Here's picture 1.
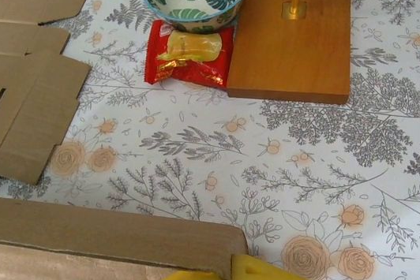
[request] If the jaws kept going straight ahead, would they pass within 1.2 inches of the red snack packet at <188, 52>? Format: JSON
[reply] {"value": false}
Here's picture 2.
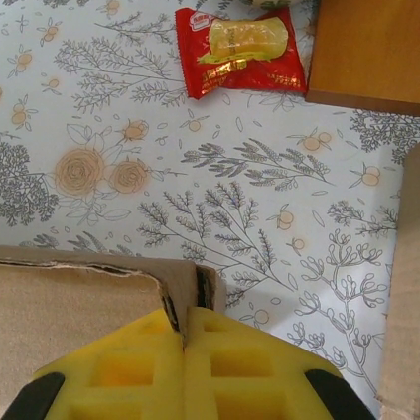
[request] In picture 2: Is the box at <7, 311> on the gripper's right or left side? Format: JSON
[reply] {"value": "left"}
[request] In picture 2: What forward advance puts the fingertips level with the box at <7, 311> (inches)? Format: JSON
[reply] {"value_in": 0.5}
